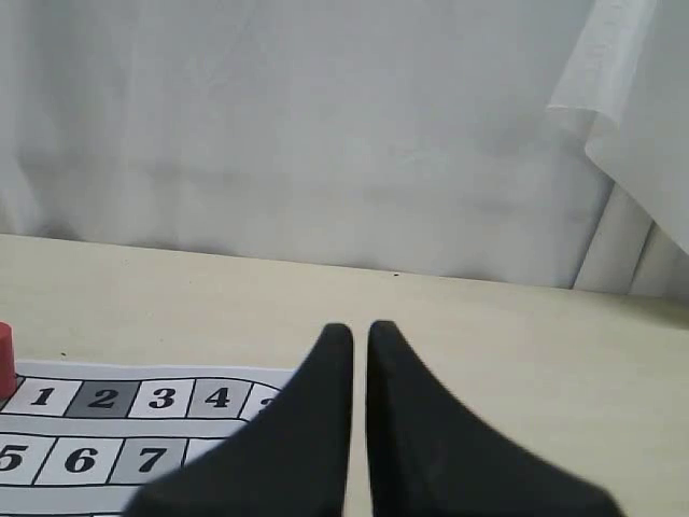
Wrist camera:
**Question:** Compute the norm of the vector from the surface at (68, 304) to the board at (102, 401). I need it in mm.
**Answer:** approx. 172 millimeters

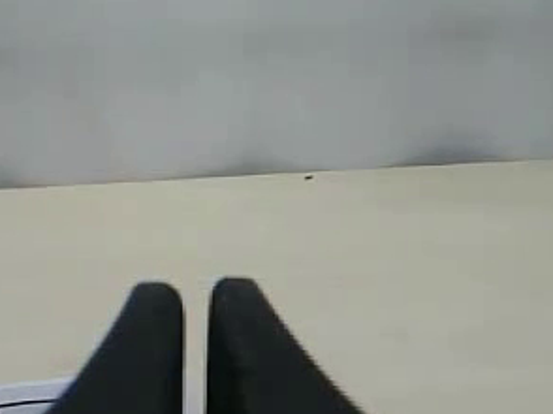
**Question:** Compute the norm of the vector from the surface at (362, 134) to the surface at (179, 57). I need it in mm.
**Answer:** approx. 162 millimeters

